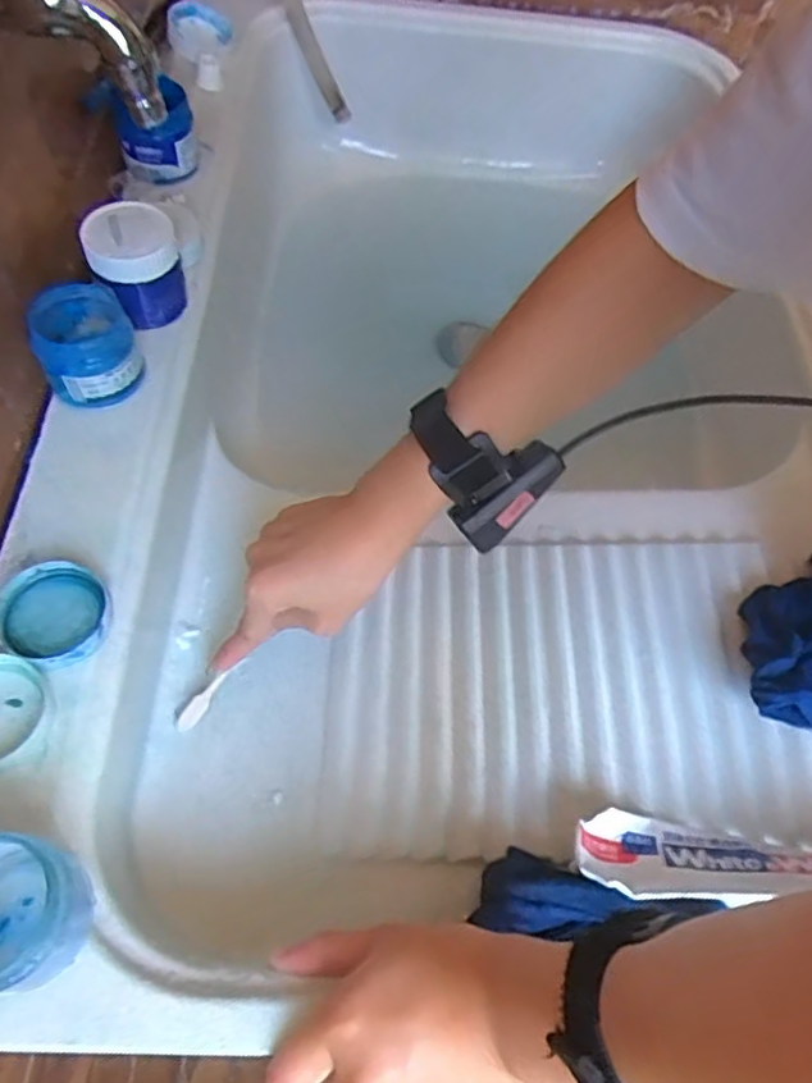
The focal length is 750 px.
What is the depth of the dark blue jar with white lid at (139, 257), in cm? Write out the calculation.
Endpoints: (139, 201), (139, 330)
Actual span ≈ 8.4 cm
Apparent span = 330 - 201 = 129 px
Depth = focal length × actual span / apparent span = 750 × 8.4 / 129 = 48.8 cm
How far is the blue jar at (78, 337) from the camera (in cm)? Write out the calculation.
Endpoints: (57, 284), (115, 404)
Actual span ≈ 8.1 cm
Apparent span = √((115 - 57)² + (404 - 284)²) = 133 px
Depth = focal length × actual span / apparent span = 750 × 8.1 / 133 = 45.7 cm
